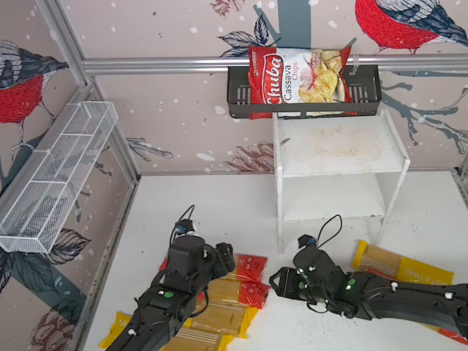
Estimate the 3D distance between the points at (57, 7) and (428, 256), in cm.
116.4
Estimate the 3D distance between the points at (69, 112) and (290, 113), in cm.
56.4
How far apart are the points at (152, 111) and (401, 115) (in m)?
0.795
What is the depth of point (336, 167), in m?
0.784
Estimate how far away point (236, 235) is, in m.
1.072
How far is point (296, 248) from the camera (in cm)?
103.1
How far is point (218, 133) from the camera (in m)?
1.122
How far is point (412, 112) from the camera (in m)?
1.106
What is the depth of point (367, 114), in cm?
93.4
